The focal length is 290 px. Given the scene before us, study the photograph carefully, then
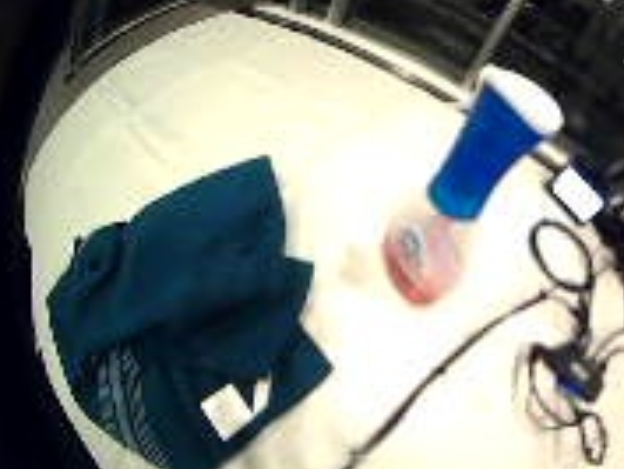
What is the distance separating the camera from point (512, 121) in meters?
0.118

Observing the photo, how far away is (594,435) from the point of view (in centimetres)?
19.0

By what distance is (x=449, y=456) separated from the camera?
0.216 meters

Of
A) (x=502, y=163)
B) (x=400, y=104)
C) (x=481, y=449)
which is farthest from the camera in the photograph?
(x=400, y=104)

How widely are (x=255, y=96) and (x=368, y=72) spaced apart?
10.57 inches

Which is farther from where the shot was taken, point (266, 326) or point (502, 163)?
point (266, 326)

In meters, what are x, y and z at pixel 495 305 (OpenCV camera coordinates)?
(0.221, 0.095, 0.304)

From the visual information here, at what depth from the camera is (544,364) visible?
25.5 centimetres

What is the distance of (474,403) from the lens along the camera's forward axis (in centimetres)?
24.5

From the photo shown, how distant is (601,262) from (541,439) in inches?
14.85

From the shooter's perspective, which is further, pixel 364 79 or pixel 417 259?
pixel 364 79

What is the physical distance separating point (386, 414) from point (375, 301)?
120 millimetres

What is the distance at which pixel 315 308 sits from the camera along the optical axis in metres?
0.302

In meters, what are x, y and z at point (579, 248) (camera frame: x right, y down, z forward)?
(0.467, 0.034, 0.355)

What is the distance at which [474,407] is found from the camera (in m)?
0.243

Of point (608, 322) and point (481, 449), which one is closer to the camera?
point (481, 449)

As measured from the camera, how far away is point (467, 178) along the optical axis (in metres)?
0.168

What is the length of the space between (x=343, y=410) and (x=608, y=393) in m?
0.385

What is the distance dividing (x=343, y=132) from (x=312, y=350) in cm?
33.0

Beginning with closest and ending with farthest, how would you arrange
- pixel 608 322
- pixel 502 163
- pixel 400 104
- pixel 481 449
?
pixel 502 163, pixel 481 449, pixel 608 322, pixel 400 104

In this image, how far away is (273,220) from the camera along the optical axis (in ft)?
1.108

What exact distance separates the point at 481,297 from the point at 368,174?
9.07 inches

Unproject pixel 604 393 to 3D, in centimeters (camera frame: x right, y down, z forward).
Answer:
(37.3, 25.6, 21.7)
